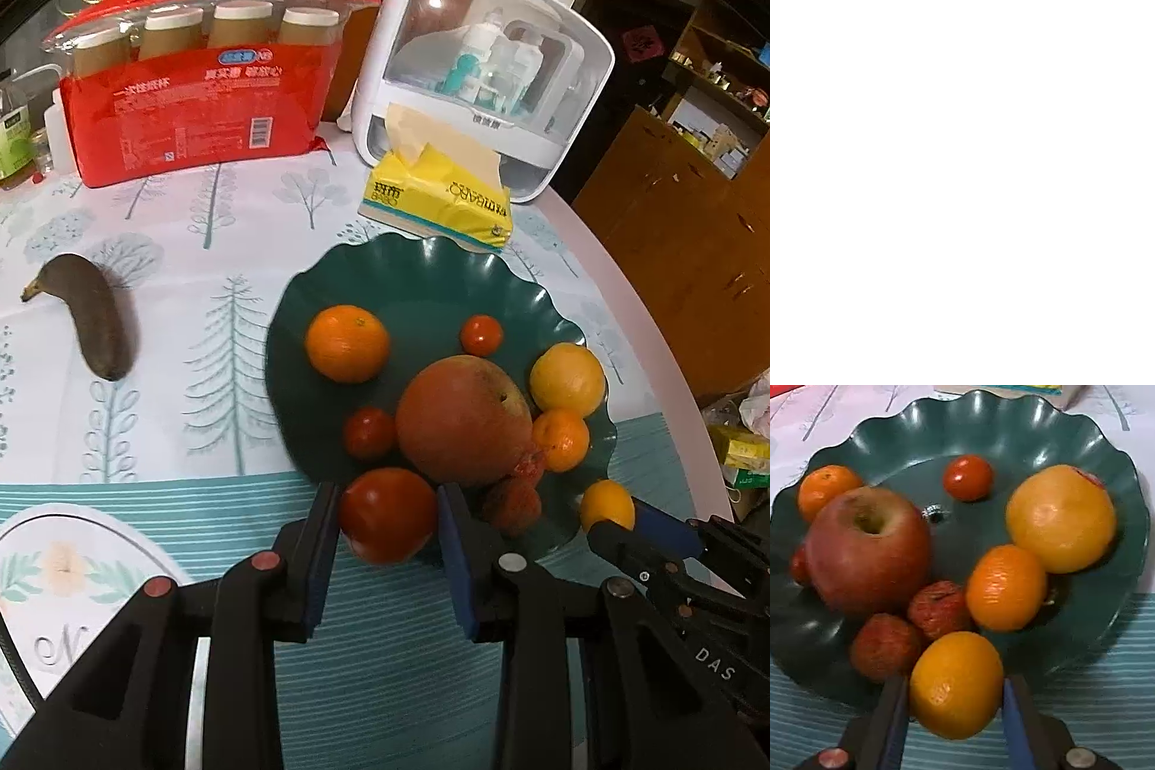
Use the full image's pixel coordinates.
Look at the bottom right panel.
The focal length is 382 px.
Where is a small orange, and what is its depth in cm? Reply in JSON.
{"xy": [955, 684], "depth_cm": 11.0}
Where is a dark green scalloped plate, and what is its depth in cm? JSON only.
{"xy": [991, 431], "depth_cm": 25.9}
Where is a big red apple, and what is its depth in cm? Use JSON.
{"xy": [870, 550], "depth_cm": 16.3}
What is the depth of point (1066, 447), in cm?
23.0
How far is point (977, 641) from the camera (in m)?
0.122
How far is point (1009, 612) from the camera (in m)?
0.158
